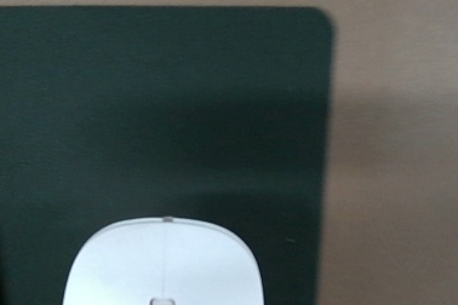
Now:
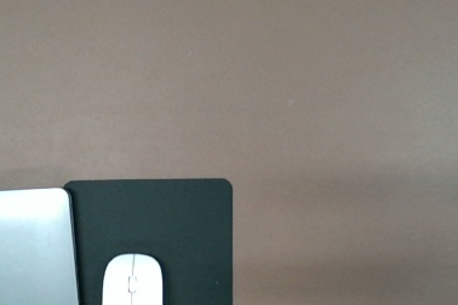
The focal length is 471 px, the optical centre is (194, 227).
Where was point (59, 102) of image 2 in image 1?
out of view
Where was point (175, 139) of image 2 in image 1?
out of view
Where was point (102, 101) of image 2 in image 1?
out of view
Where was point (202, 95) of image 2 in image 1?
out of view
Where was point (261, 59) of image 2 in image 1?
out of view
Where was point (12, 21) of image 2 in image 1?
out of view
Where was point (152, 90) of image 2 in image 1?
out of view
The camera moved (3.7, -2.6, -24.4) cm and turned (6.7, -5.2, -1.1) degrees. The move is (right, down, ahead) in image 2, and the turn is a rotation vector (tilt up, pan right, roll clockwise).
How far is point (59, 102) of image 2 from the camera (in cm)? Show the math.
Match in image 1: out of view, so can't triangulate
Estimated depth ≈ 44.0 cm
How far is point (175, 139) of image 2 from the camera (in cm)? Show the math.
Match in image 1: out of view, so can't triangulate
Estimated depth ≈ 44.0 cm
